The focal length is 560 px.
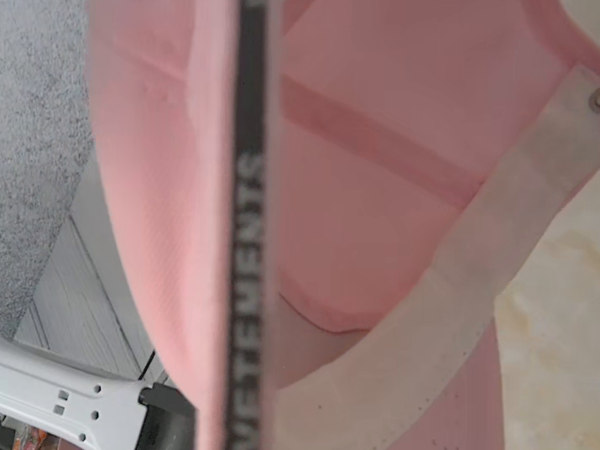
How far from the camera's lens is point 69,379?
37.1cm

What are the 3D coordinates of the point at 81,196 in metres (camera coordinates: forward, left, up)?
(0.588, 0.234, 0.028)

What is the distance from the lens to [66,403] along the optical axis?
36.5cm

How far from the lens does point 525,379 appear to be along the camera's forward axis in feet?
1.12

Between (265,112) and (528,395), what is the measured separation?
12.76 inches

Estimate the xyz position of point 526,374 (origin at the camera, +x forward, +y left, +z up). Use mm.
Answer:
(340, -128, -83)

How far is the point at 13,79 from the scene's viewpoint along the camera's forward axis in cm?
51.6

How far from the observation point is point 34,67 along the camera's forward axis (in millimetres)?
517

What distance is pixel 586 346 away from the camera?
1.059ft

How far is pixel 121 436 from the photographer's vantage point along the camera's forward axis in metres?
0.35

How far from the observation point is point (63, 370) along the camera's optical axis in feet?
1.23

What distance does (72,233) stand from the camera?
0.61 meters

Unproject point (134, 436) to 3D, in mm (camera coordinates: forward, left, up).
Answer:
(354, 112, -134)
